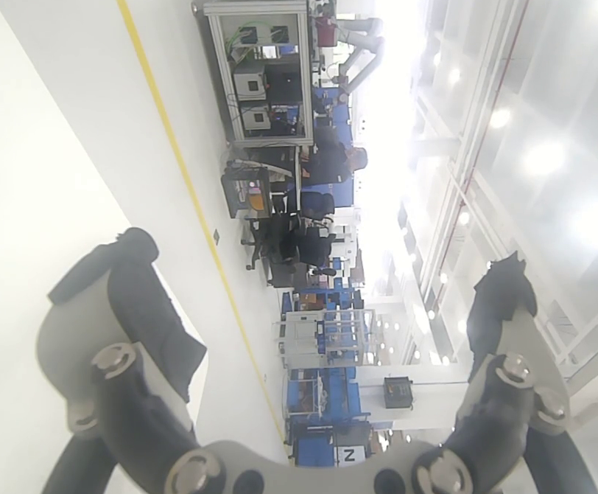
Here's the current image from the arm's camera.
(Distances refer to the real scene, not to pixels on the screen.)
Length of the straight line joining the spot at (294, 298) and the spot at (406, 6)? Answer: 5.77 m
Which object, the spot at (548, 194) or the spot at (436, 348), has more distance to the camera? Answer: the spot at (436, 348)
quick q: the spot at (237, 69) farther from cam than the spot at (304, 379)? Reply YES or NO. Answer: NO
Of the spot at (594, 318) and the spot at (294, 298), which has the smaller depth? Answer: the spot at (594, 318)
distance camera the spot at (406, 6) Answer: 5.85 m
